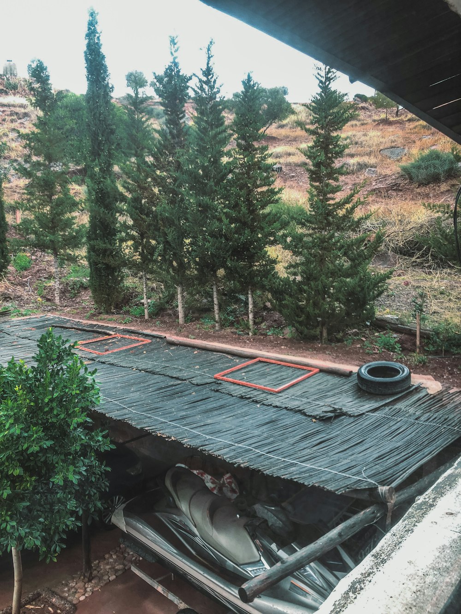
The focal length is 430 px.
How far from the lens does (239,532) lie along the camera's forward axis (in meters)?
4.29

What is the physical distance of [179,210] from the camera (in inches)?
444

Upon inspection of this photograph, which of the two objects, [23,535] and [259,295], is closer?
[23,535]

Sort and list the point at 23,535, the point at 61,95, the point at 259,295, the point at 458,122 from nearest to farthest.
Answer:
the point at 458,122 → the point at 23,535 → the point at 259,295 → the point at 61,95

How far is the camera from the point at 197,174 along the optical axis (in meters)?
10.4

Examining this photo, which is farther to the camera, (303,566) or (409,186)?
(409,186)

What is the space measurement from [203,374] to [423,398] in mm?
2941

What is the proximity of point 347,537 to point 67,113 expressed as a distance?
21.4 metres

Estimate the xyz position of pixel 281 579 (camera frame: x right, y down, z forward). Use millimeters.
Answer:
(350, 1853, 2900)

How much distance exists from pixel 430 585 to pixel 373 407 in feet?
11.2

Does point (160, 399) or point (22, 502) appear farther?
point (160, 399)

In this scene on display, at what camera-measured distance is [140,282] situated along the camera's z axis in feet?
54.3

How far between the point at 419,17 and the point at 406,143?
27126 millimetres

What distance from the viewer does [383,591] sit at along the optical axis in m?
1.56

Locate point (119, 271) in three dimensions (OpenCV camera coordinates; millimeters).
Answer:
(-3850, -1244, 14750)

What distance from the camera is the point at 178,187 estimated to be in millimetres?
11656

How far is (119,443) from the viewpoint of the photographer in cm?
635

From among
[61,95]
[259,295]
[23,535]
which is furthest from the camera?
[61,95]

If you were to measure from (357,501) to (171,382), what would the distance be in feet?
9.25

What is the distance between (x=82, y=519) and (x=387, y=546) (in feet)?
15.3

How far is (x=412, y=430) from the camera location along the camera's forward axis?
13.9 feet

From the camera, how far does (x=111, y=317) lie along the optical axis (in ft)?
46.8

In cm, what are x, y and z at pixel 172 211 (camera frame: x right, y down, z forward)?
(-152, -251, 1115)
